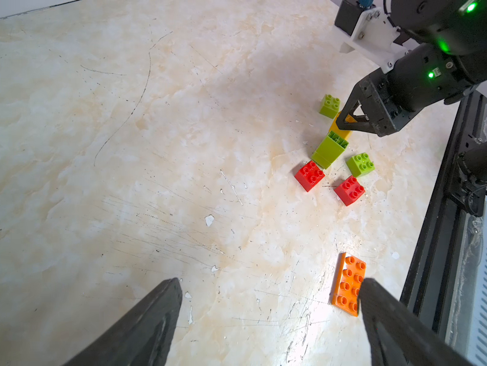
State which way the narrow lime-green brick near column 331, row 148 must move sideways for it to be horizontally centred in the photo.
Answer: left
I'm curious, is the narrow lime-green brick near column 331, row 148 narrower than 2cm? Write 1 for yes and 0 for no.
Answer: 0
